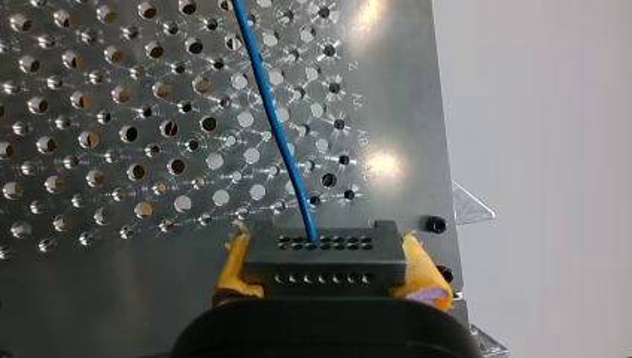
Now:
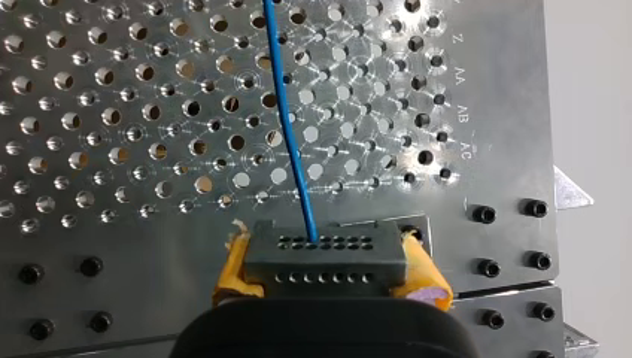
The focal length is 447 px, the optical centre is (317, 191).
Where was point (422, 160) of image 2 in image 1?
[326, 182]
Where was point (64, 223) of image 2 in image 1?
out of view
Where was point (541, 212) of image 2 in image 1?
[440, 228]
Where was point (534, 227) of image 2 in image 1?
[436, 243]
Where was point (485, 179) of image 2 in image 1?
[387, 199]
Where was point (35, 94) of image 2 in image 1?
out of view
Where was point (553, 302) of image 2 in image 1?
[458, 313]
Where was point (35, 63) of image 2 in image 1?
out of view
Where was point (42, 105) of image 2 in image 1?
out of view
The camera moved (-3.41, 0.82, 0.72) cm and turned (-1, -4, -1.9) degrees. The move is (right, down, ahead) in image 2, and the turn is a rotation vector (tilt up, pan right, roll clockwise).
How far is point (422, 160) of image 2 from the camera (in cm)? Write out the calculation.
Same point in image 1: (326, 182)
Lens distortion: small
Corrected for the turn = (326, 182) rotated by (1, 4, 1.9) degrees = (358, 175)
Disparity in x = 358 - 422 = -64 px
Pixels from centre = 358 - 317 = 41 px
Depth = (focal length × move right - pixels from centre × move ahead) / disparity = (447 × (-3.41) - 41 × 0.72) / (-64) = (-1524.27 - 29.52) / (-64) = -1553.79 / (-64) = 24.3 cm
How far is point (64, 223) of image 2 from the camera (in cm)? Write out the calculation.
Same point in image 1: out of view, so can't triangulate
Estimated depth ≈ 23.2 cm
